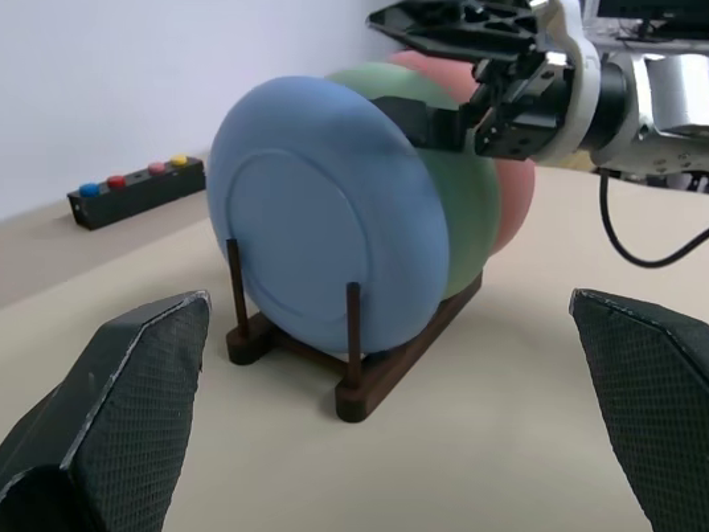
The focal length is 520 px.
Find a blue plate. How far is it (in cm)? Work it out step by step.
Location: (320, 188)
Edges: (254, 88), (402, 343)
Size in the image = √((402 − 254)² + (343 − 88)²) = 295 px
Real size ≈ 17.3 cm
Distance from the camera = focal length × real size / size in the image = 520 × 17.3 / 295 = 30.5 cm
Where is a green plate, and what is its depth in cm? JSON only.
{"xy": [464, 177], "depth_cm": 31.0}
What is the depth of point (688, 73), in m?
0.26
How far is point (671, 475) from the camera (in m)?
0.07
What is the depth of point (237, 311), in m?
0.37
